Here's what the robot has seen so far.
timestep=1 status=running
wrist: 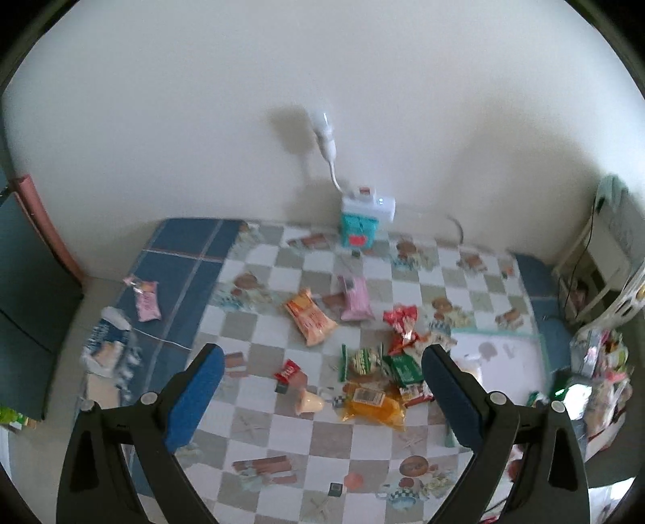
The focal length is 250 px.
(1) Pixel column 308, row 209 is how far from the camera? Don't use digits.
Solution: Fifty-nine centimetres
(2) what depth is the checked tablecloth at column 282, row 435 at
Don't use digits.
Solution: Thirty-three centimetres
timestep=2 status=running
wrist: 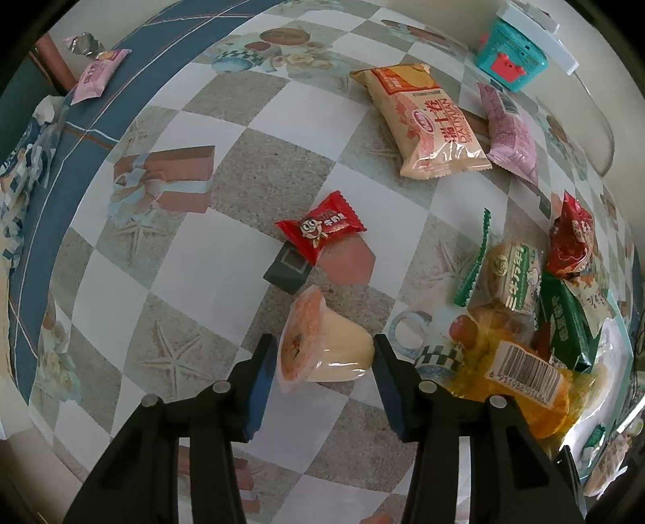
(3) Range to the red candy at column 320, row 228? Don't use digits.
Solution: Twelve centimetres
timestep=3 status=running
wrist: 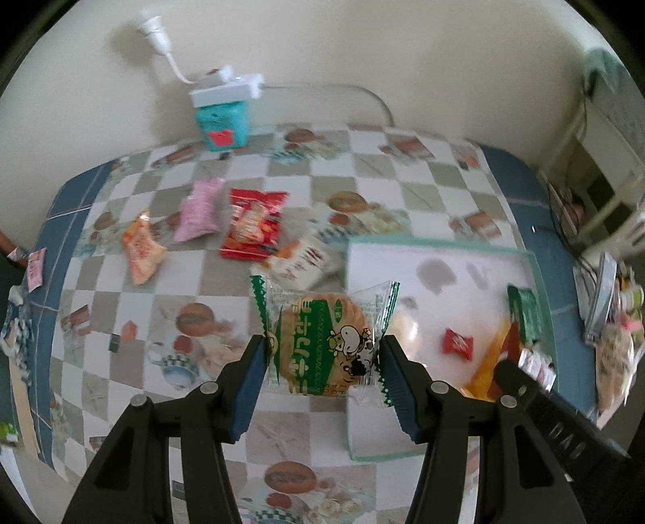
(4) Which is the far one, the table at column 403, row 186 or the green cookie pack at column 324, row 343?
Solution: The table
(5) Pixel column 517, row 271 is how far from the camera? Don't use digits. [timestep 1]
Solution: Fifty-five centimetres
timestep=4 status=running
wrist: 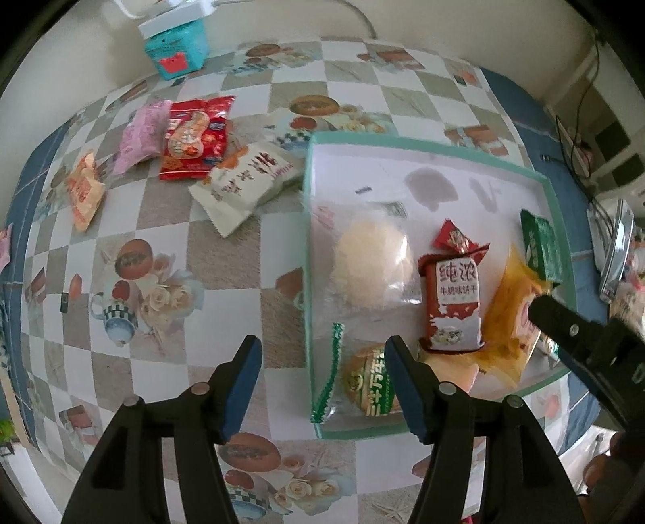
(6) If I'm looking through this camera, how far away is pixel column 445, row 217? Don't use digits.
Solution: Twenty centimetres
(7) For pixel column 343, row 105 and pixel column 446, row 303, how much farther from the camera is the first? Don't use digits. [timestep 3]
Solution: Ten centimetres
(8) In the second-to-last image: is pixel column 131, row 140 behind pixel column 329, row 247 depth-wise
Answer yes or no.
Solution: Yes
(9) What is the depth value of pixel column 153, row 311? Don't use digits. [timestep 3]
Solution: Twenty-five centimetres
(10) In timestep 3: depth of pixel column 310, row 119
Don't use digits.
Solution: Thirty-nine centimetres
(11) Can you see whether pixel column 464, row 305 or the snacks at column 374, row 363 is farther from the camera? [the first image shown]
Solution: Pixel column 464, row 305
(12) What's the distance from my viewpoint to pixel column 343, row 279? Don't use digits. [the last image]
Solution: Fifteen centimetres
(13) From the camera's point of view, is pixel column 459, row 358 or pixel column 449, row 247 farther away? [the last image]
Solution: Pixel column 449, row 247
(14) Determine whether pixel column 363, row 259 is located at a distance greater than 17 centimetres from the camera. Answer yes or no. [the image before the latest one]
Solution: Yes
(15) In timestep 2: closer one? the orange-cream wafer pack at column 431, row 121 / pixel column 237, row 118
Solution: The orange-cream wafer pack at column 431, row 121
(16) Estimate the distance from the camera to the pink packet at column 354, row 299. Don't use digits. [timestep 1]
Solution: Forty-five centimetres
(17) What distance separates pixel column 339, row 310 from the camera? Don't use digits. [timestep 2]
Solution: Thirteen centimetres
